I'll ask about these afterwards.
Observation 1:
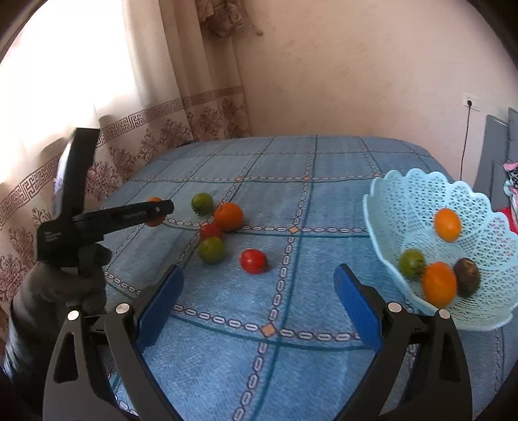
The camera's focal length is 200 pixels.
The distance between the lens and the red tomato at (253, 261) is 0.192 metres.
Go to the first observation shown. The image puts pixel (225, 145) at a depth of 0.581 metres.
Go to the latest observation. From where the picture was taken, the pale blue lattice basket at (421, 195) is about 0.193 metres away.
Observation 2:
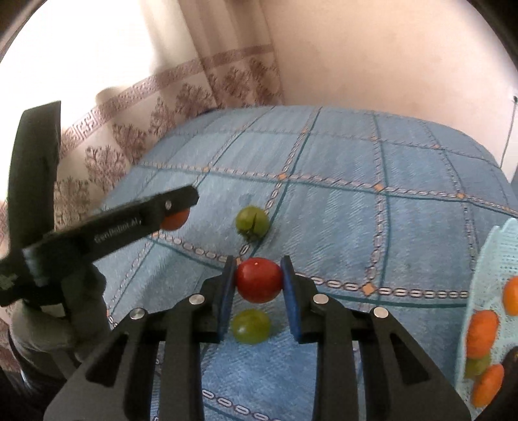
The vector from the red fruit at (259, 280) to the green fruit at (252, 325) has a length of 0.047 metres.
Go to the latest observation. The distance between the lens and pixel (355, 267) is 0.158 metres.
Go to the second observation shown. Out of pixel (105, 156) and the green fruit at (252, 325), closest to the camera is the green fruit at (252, 325).
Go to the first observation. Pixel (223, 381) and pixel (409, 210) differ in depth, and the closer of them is pixel (223, 381).
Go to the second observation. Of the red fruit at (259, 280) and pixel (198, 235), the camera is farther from pixel (198, 235).
